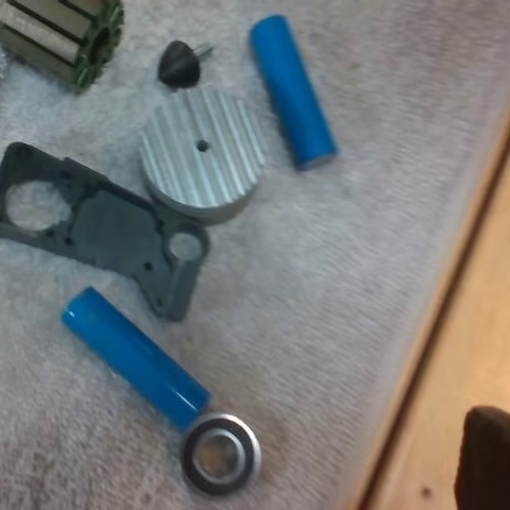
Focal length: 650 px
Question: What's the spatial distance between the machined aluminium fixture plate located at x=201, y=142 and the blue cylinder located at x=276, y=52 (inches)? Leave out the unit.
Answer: 2.2

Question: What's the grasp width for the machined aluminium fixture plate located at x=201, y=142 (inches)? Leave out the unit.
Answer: 1.8

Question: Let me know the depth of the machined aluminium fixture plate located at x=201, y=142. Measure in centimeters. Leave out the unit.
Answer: 24.3

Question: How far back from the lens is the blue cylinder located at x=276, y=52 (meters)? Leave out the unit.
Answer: 0.264

